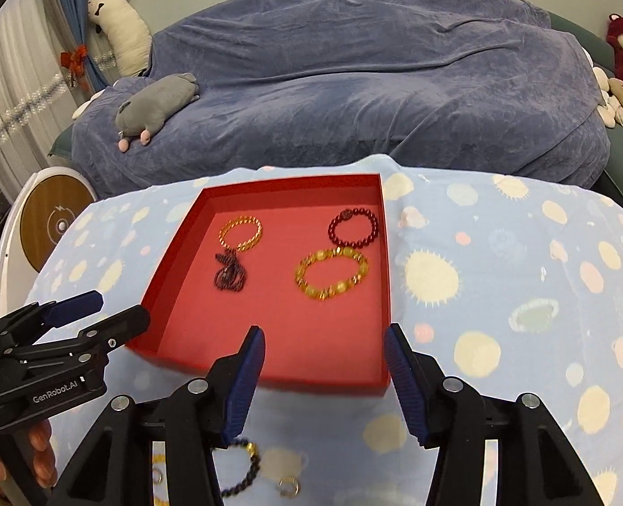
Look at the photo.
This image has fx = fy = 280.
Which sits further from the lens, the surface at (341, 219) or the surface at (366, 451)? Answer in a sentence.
Of the surface at (366, 451) and the surface at (341, 219), the more distant from the viewpoint is the surface at (341, 219).

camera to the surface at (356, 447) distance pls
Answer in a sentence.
The surface at (356, 447) lies at roughly 17.6 centimeters from the camera.

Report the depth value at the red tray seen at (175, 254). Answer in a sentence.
The depth of the red tray seen at (175, 254) is 30.4 centimeters.

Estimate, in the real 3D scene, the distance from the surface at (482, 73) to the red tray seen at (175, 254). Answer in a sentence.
The estimated distance from the red tray seen at (175, 254) to the surface at (482, 73) is 115.4 centimeters.

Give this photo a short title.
Robot grippers beside a tray of bracelets

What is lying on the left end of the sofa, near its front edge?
A grey stuffed animal

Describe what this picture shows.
Black gripper jaws reach over a table with a light blue patterned cloth, where a red tray holds several bracelets, with a sofa under a blue-grey cover behind it.

